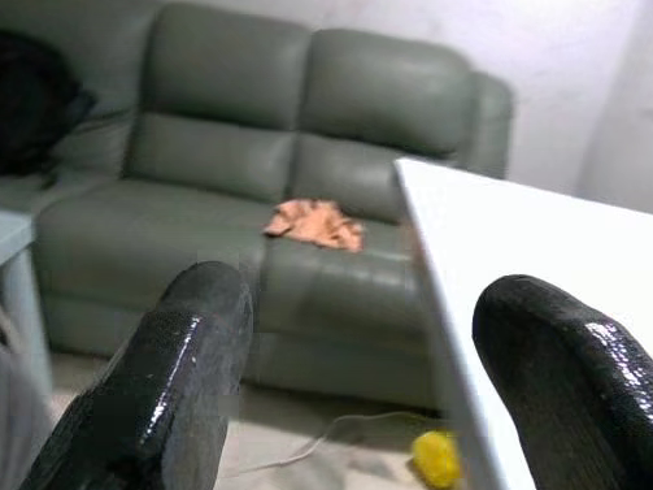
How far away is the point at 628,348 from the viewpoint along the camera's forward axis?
70 mm

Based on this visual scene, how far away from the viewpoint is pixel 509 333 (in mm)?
92

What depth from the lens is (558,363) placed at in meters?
0.075

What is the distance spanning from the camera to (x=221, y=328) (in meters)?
0.079

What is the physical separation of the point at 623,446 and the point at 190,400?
0.169 feet

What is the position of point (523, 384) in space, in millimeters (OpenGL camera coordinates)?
(32, -23, -87)

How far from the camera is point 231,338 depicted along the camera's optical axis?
8.7cm

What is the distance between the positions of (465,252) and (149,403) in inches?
21.30

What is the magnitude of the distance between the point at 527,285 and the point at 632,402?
33 millimetres

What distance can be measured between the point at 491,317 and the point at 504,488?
8.19 inches

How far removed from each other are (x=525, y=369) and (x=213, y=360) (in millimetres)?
50

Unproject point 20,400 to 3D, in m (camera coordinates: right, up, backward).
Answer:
(-0.153, -0.078, -0.262)

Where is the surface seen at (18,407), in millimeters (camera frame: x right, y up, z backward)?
(-154, -81, -262)

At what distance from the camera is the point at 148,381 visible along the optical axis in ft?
0.211

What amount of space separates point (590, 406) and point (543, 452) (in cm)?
1.7

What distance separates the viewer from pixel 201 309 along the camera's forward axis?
0.078 m

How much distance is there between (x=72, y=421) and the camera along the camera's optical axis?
0.062 metres

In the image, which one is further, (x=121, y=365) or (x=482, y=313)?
(x=482, y=313)

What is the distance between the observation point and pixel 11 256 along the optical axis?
974 mm
